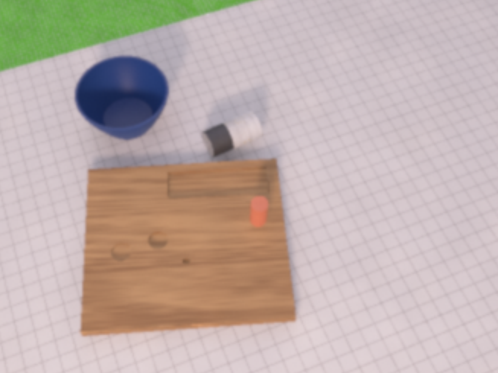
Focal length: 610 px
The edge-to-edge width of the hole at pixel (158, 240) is 1.7 centimeters.
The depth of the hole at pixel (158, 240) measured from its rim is 0.5 centimeters.
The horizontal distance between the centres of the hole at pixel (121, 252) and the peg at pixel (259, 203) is 11.9 centimeters.
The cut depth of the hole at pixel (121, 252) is 0.3 centimeters.
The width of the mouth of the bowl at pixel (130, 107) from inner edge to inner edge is 8.0 centimeters.
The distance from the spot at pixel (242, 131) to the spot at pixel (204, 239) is 10.7 centimeters.
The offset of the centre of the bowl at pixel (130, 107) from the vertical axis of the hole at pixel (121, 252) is 14.3 centimeters.
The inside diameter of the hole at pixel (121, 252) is 1.7 centimeters.
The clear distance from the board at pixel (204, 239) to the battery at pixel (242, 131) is 0.5 centimeters.
